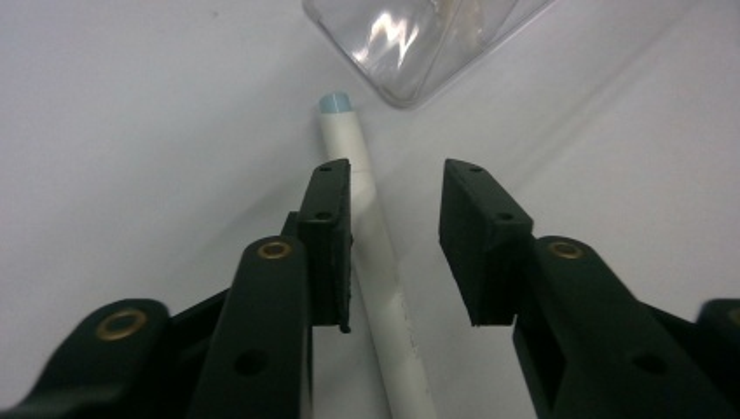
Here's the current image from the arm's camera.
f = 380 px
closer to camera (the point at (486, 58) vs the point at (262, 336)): point at (262, 336)
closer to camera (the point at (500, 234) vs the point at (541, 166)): point at (500, 234)
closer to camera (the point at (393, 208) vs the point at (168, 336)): point at (168, 336)
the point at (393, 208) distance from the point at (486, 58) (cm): 7
